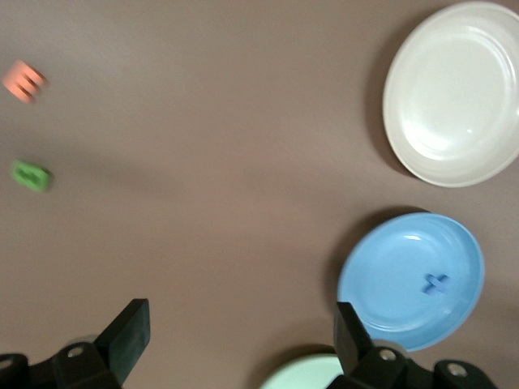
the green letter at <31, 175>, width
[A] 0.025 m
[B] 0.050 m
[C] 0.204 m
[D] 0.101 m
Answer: A
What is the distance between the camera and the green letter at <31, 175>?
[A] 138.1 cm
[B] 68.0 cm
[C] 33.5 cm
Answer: C
